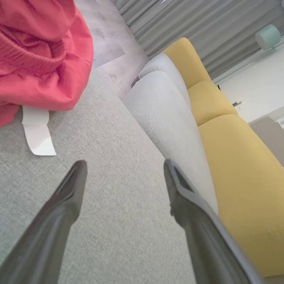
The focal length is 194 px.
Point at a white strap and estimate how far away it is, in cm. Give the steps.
Pixel: (40, 131)
Edges: (24, 132), (48, 128)
Size in the image = √((48 − 24)² + (132 − 128)²) = 24 px
Actual size ≈ 2.3 cm
Distance from the camera = focal length × actual size / size in the image = 194 × 2.3 / 24 = 18.6 cm
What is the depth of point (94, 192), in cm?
20.1
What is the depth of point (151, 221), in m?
0.258
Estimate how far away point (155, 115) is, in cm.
68.9
